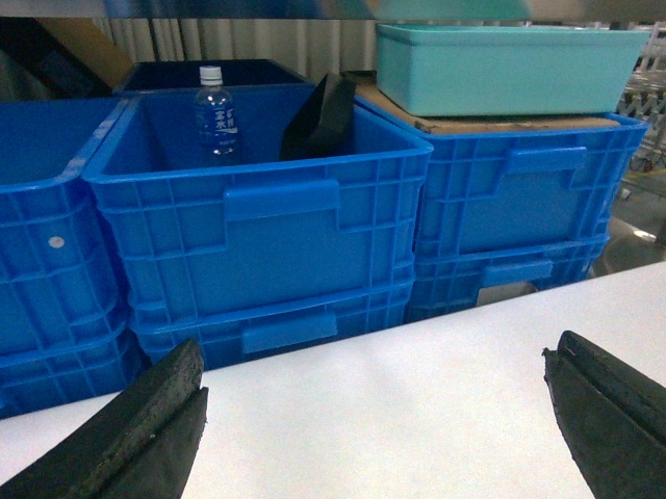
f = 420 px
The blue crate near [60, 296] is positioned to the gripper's left.
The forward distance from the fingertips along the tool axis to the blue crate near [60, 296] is 220 mm.
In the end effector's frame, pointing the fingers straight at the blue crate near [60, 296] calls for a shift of 250 mm to the left and 141 mm down.
